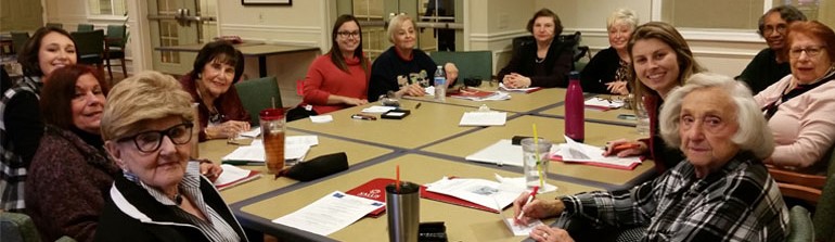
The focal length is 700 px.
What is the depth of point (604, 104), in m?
3.549
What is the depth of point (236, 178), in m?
2.254
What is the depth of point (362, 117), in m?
3.324
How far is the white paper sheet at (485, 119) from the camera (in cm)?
318.4
